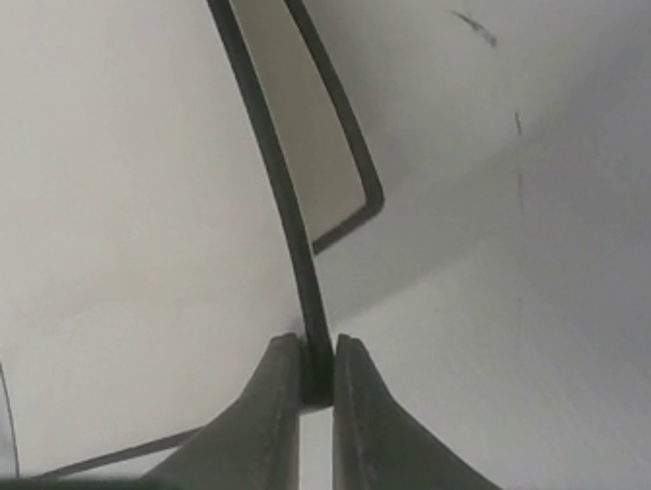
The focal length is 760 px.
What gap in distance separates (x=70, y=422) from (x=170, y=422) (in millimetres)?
83

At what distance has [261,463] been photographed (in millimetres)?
86

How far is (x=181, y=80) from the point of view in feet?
0.696

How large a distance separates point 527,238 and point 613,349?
33 millimetres

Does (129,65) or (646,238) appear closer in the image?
(646,238)

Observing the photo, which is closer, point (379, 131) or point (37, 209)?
point (379, 131)

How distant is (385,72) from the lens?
193mm

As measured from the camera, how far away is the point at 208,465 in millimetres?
85

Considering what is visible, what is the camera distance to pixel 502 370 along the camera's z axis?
7.85 inches

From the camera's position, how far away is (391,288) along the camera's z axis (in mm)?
214

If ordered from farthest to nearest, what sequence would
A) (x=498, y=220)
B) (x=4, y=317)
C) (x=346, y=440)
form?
(x=4, y=317)
(x=498, y=220)
(x=346, y=440)

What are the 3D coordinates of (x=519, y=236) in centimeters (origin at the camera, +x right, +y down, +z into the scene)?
(4.7, -0.2, 18.4)

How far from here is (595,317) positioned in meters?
0.178

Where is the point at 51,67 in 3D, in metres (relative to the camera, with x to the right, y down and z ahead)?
(-0.090, -0.058, 0.249)

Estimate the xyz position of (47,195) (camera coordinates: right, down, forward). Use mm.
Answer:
(-103, -18, 280)

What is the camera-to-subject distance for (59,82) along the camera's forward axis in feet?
0.816

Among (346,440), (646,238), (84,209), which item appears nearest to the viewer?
(346,440)

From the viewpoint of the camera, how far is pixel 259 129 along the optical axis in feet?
0.623

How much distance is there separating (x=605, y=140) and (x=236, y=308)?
0.390 ft

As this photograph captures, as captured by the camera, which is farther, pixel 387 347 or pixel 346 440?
pixel 387 347

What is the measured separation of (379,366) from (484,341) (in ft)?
0.126

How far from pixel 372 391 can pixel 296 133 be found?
9.3 centimetres

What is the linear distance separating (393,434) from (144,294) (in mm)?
183
